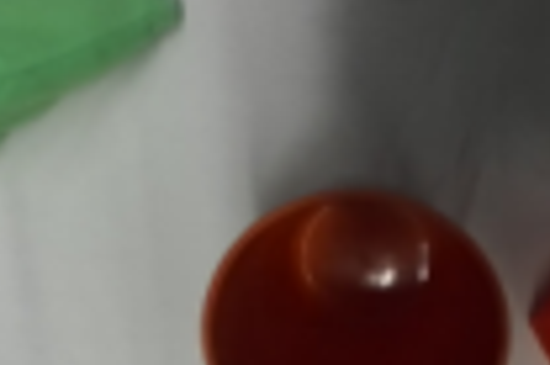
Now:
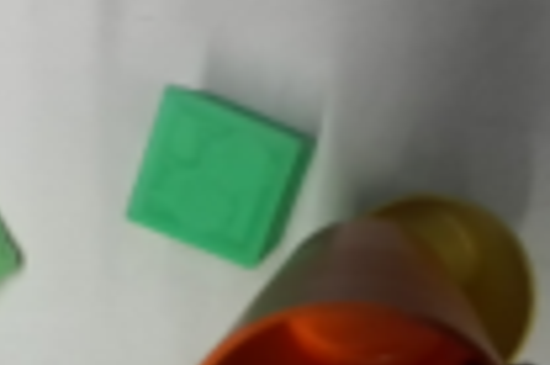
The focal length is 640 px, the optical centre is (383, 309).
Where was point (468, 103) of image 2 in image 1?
out of view
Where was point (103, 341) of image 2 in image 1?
[304, 122]
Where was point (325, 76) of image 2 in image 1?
out of view
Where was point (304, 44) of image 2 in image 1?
out of view
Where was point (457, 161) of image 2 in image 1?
out of view
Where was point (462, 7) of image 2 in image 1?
out of view
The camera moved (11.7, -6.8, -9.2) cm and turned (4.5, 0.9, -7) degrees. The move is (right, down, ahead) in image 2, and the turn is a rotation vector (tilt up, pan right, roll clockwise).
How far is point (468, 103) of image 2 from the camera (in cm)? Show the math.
Match in image 1: out of view, so can't triangulate
Estimated depth ≈ 29.0 cm
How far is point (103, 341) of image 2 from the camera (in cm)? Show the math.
Match in image 1: (304, 122)
Lens distortion: small
Without the rotation = (304, 122) rotated by (-4.5, -0.9, 7) degrees = (315, 166)
Disparity in x = 315 - 103 = 212 px
Pixels from centre = 315 - 383 = -68 px
Depth = (focal length · move right - pixels from centre · move ahead) / disparity = (640 · 11.7 - (-68) · (-9.2)) / 212 = (7488 - 625.6) / 212 = 6862.4 / 212 = 32.4 cm
